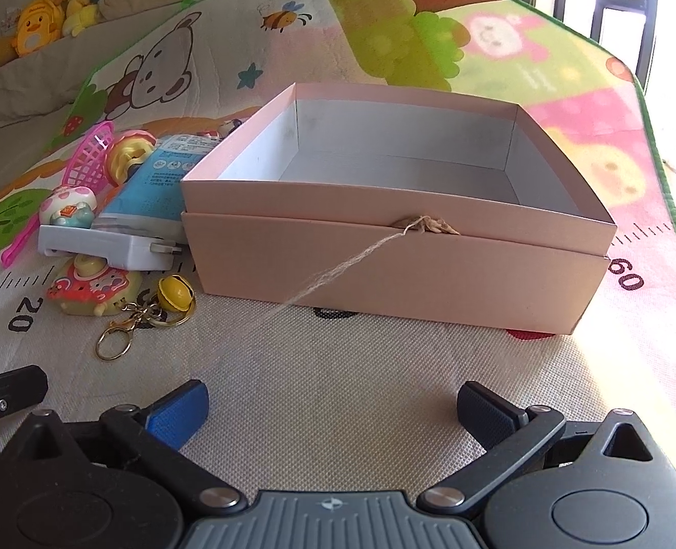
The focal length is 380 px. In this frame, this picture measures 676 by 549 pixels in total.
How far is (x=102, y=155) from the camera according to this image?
272mm

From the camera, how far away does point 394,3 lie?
426mm

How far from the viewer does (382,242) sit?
0.158m

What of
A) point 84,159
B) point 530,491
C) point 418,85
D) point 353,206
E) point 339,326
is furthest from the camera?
point 418,85

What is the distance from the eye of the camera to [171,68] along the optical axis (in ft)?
1.886

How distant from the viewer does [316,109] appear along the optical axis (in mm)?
311

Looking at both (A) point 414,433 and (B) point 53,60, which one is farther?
(B) point 53,60

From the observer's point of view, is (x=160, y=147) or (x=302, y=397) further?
(x=160, y=147)

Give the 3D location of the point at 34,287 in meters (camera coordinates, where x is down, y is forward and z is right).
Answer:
(0.005, 0.205, -0.212)

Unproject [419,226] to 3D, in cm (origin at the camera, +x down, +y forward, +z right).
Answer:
(-1.9, 15.0, 3.3)

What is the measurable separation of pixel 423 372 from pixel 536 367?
57mm

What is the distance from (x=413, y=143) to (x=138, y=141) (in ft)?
0.772

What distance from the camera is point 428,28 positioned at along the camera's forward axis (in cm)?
40.8

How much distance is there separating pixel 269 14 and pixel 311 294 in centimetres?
51.8

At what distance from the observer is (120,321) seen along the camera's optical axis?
0.183 metres

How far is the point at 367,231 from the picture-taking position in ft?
0.509

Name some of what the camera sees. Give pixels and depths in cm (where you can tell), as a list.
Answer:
- open pink box (398, 255): 16.1 cm
- frayed string (341, 267)

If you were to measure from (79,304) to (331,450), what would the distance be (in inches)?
6.14
